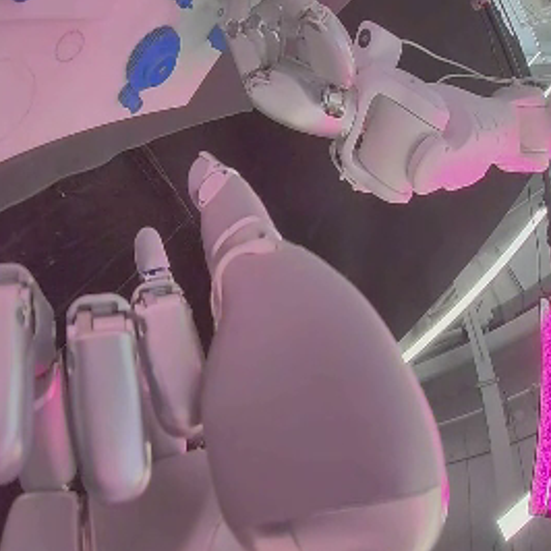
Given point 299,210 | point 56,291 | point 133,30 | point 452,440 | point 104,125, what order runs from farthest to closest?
1. point 452,440
2. point 299,210
3. point 56,291
4. point 104,125
5. point 133,30

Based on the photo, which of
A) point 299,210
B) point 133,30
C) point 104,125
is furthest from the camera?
point 299,210

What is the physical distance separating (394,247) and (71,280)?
47.04 inches

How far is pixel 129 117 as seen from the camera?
0.971 feet

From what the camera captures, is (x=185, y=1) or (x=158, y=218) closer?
(x=185, y=1)

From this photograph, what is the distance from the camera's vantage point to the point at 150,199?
2.549 feet

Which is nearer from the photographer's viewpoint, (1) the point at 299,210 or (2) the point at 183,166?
(2) the point at 183,166

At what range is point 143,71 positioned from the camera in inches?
8.78

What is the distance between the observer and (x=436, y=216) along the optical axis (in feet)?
3.687

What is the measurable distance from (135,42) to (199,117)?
12.76 inches

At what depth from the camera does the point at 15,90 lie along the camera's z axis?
0.122 meters

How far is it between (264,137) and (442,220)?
32.44 inches

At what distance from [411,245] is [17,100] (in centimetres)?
128.5

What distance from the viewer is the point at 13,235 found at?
21.05 inches

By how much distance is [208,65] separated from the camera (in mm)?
353

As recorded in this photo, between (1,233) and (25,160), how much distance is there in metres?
0.595

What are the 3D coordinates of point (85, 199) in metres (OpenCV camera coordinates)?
(-0.523, -0.174, 0.653)

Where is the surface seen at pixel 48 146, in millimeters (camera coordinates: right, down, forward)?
(-215, -103, 201)

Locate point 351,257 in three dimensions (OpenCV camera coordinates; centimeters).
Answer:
(31.5, -5.8, 115.1)

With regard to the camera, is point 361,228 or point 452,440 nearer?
point 361,228

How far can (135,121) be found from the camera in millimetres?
318

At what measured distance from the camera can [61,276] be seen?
24.68 inches

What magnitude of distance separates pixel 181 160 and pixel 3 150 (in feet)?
2.411
